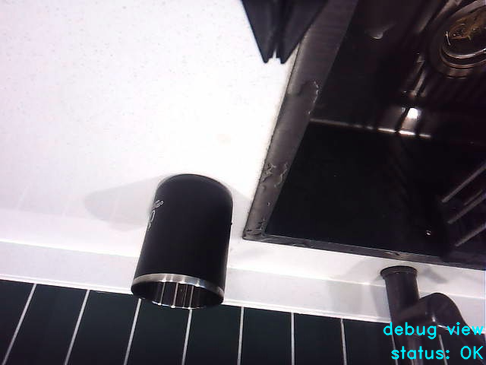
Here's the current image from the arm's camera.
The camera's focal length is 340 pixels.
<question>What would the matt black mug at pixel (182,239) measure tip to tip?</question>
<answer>around 0.134 m</answer>
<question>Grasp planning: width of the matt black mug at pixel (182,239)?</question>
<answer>0.079 m</answer>
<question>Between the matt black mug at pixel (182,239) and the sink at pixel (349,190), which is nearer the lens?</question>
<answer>It's the matt black mug.</answer>
